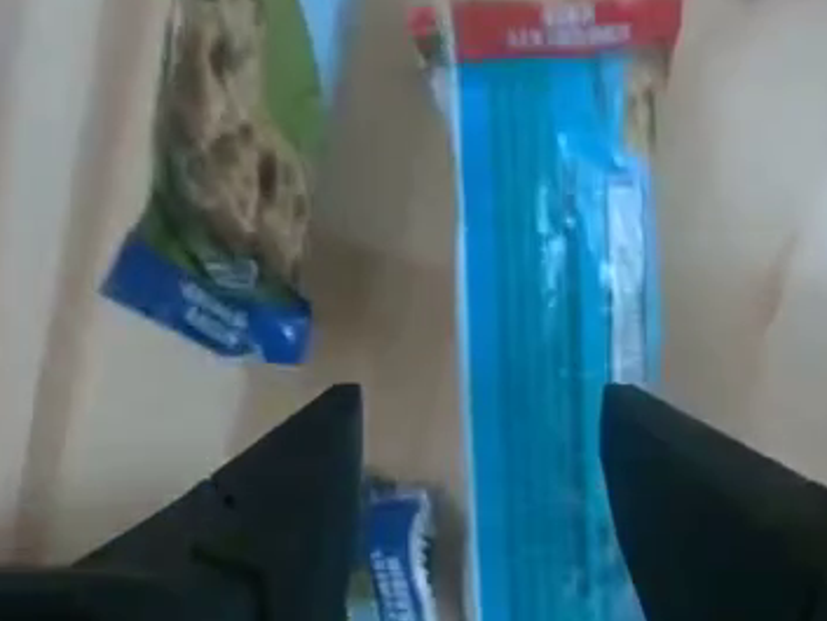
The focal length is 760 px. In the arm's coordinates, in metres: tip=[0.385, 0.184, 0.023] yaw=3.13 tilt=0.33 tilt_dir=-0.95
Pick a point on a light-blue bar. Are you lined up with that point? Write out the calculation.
Light-blue bar: pixel (561, 258)
Where the gripper would land: (491, 396)
Gap right in the image ≈ 0.011 m
Gap up in the image ≈ 0.022 m
Image right, in the arm's axes = (cos(yaw), sin(yaw)) = (cos(3.13), sin(3.13)) = (-1.000, 0.012)
Image up, in the arm's axes = (-sin(yaw), cos(yaw)) = (-0.012, -1.000)
Move = gap right × image right + gap up × image up = 0.011 × (-1.000, 0.012) + 0.022 × (-0.012, -1.000) = (-0.011, -0.022) m
New position = tip + move = (0.385, 0.184) + (-0.011, -0.022) = (0.374, 0.162) m
Distance to move = √((-0.011)² + (-0.022)²) = 0.025 m
Lined up (within 0.02 m)? 0.025 ≥ 0.02, so no
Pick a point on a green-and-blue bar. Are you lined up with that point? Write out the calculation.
Green-and-blue bar: pixel (233, 162)
Where the gripper would land: (491, 396)
Gap right in the image ≈ -0.044 m
Gap up in the image ≈ 0.036 m
Image right, in the arm's axes = (cos(yaw), sin(yaw)) = (cos(3.13), sin(3.13)) = (-1.000, 0.012)
Image up, in the arm's axes = (-sin(yaw), cos(yaw)) = (-0.012, -1.000)
Move = gap right × image right + gap up × image up = -0.044 × (-1.000, 0.012) + 0.036 × (-0.012, -1.000) = (0.044, -0.037) m
New position = tip + move = (0.385, 0.184) + (0.044, -0.037) = (0.429, 0.147) m
Distance to move = √(0.044² + (-0.037)²) = 0.057 m
Lined up (within 0.02 m)? 0.057 ≥ 0.02, so no
